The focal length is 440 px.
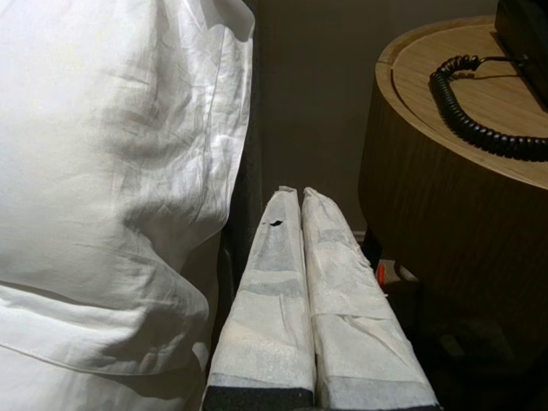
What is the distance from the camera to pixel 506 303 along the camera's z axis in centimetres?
39.7

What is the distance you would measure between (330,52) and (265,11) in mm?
124

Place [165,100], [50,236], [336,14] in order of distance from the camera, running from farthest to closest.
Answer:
1. [336,14]
2. [165,100]
3. [50,236]

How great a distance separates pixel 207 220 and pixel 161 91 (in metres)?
0.11

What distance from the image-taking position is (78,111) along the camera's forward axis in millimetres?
286

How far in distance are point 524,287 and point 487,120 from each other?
15.1 cm

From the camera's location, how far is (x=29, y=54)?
0.996 feet

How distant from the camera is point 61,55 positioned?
1.014 ft

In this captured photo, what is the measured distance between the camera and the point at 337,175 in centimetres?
93.4

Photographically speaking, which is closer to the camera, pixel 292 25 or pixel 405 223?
pixel 405 223

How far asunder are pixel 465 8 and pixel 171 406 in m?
0.68

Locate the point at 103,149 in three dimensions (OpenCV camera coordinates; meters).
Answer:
(-0.112, -0.037, 0.282)

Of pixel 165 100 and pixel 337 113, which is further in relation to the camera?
pixel 337 113

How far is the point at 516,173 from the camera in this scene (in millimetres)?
337

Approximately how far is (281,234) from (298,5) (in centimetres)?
64.8

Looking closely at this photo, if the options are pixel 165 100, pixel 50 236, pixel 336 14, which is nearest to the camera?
pixel 50 236

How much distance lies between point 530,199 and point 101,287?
0.31m

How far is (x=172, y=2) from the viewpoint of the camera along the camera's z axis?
39.8cm

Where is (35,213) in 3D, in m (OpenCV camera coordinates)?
(-0.143, 0.005, 0.255)

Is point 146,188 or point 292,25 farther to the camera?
point 292,25

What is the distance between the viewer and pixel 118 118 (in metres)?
0.30

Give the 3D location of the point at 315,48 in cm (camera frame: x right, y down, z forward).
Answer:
(6.7, -25.7, 72.2)

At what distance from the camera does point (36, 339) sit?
24.7 cm
